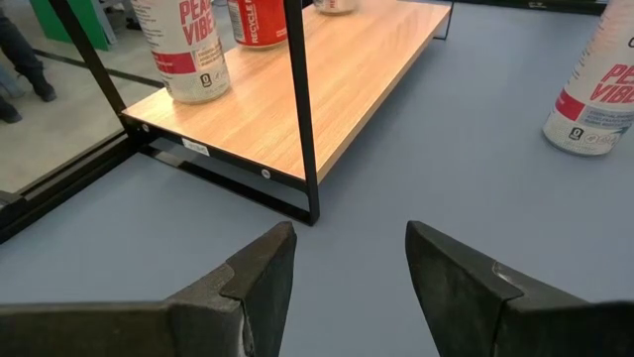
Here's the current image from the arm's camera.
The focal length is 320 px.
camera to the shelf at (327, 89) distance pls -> 11.2 in or so.
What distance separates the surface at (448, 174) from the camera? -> The surface at (448, 174) sits about 10.9 in away.
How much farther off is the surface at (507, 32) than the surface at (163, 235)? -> Roughly 10.4 in farther from the camera.
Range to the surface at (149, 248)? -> Approximately 9.2 in.
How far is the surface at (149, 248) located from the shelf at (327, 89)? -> About 7.6 in.
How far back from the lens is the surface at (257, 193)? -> 10.6 in.
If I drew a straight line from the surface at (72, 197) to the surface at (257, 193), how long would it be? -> Somewhere around 6.5 in.
